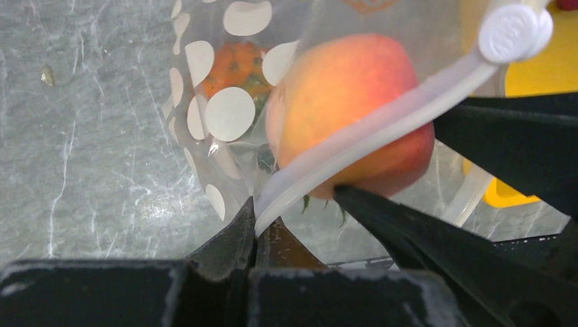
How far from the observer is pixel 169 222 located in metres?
0.37

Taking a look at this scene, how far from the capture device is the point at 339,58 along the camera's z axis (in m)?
0.13

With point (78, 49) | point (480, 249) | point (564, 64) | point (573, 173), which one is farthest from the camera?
point (564, 64)

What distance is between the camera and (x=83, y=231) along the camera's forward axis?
0.36 meters

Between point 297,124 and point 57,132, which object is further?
point 57,132

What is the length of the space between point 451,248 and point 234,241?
63 millimetres

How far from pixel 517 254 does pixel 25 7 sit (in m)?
0.61

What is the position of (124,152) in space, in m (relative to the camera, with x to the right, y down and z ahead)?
(-0.174, -0.012, 0.341)

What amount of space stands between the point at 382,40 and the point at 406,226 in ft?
0.24

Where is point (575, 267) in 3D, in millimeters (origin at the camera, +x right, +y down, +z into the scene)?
(101, 37, 119)

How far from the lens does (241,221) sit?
4.31 inches

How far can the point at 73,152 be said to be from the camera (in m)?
0.34

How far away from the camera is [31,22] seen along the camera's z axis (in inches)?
11.85

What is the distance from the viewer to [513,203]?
1.082ft

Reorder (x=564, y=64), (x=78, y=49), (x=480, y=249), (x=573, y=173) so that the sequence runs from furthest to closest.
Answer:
(x=564, y=64) > (x=78, y=49) > (x=573, y=173) > (x=480, y=249)

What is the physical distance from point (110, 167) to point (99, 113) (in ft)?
0.19

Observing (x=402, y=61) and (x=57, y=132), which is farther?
(x=57, y=132)

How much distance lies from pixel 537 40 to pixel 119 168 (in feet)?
1.17

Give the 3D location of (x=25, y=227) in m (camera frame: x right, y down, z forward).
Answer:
(-0.294, 0.072, 0.351)

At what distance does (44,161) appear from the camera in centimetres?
33.5

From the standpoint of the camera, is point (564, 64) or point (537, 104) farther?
point (564, 64)

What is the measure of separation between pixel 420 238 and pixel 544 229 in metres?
0.42

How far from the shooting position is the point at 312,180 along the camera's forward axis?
0.12 meters
